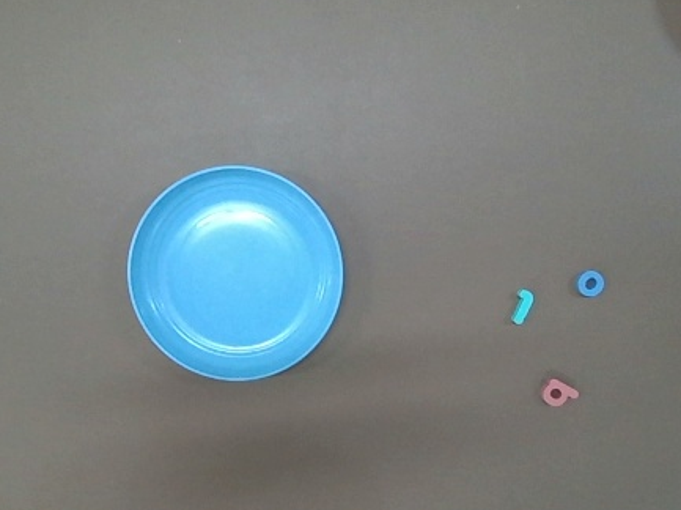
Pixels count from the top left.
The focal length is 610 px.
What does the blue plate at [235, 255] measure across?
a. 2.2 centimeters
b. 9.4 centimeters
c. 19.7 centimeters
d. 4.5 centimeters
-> c. 19.7 centimeters
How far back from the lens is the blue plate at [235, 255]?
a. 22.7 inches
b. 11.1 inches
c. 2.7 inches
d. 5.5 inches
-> a. 22.7 inches
